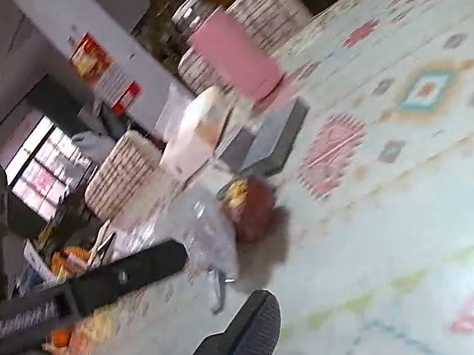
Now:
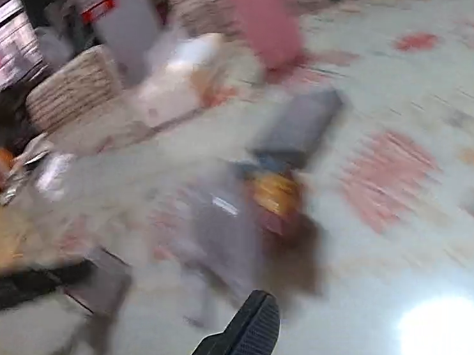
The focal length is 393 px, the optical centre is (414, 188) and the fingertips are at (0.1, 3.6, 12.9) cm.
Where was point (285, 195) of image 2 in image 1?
[245, 194]
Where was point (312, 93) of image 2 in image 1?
[282, 108]
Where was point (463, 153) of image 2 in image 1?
[382, 113]
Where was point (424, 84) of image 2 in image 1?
[360, 67]
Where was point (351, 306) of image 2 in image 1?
[303, 262]
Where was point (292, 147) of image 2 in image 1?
[262, 157]
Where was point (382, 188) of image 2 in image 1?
[326, 164]
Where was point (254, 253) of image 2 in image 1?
[232, 244]
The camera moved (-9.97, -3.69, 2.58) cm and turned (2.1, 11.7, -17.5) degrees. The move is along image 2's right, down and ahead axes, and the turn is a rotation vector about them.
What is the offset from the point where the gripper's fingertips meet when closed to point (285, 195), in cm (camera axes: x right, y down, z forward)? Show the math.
Same point in image 1: (245, 194)
Lens distortion: too large to triangulate
Depth ≈ 21.3 cm
Right of the camera ≈ -7.3 cm
Down from the camera ≈ 0.4 cm
From the fingertips = (right, down, depth) − fingertips = (-7.3, 0.4, 21.3) − (0.1, 3.6, 12.9) = (-7.4, -3.2, 8.4) cm
Between the fingers? no
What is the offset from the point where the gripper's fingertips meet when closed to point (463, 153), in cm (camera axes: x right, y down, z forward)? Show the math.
Same point in image 1: (382, 113)
Lens distortion: small
Corrected for the turn = (382, 113) rotated by (-2.1, -11.7, 17.5) degrees = (323, 107)
Shift in x = 323 − 463 = -140 px
Pixels from centre = 323 − 414 = -91 px
Depth = (focal length × move right − pixels from centre × move ahead) / shift = (393 × (-9.97) − (-91) × 2.58) / (-140) = (-3918.21 − (-234.78)) / (-140) = -3683.43 / (-140) = 26.3 cm
Right of the camera = (x − centre x) × depth / focal length = (463 − 414) × 26.3 / 393 = 3.3 cm
Down from the camera = (y − centre y) × depth / focal length = (153 − 188) × 26.3 / 393 = -2.3 cm
From the fingertips = (right, down, depth) − fingertips = (3.3, -2.3, 26.3) − (0.1, 3.6, 12.9) = (3.2, -5.9, 13.4) cm
Between the fingers? no
